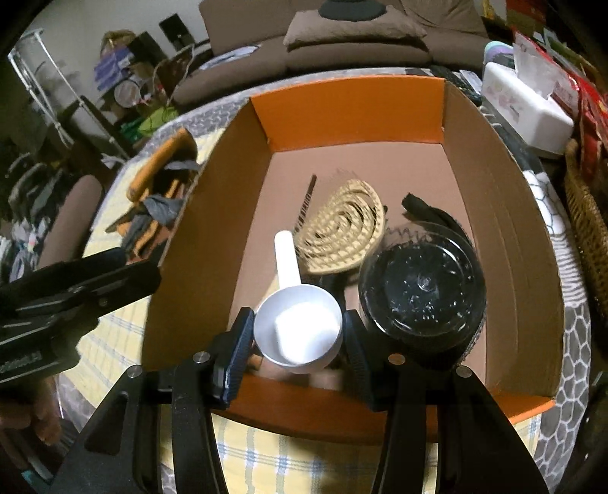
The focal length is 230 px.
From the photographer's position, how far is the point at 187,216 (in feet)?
0.532

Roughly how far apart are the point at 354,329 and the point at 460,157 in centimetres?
22.2

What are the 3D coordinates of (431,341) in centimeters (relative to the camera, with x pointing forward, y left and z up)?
(10.6, -7.2, -4.8)

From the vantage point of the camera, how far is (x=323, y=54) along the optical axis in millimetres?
660

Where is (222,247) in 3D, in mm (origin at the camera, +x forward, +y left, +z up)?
(205, 69, 4)

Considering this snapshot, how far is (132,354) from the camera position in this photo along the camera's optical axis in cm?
21.6

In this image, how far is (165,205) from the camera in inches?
10.00

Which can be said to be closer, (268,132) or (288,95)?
(288,95)

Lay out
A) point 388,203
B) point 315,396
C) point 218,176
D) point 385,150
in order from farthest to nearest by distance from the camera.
point 385,150 → point 388,203 → point 218,176 → point 315,396

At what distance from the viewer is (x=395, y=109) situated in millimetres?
215

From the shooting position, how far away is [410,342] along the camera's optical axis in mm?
108

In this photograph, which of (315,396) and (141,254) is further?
(141,254)

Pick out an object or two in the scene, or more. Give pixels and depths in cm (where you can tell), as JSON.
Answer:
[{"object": "box", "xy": [505, 236]}, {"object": "brush", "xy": [342, 232], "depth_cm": 17.5}, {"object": "white scoop", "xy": [298, 331], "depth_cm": 11.1}]

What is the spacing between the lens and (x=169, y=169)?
0.865 ft

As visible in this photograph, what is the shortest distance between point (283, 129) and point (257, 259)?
16.7cm

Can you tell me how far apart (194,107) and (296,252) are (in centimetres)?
115.4

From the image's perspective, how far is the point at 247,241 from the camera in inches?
9.53

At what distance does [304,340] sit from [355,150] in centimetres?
23.9
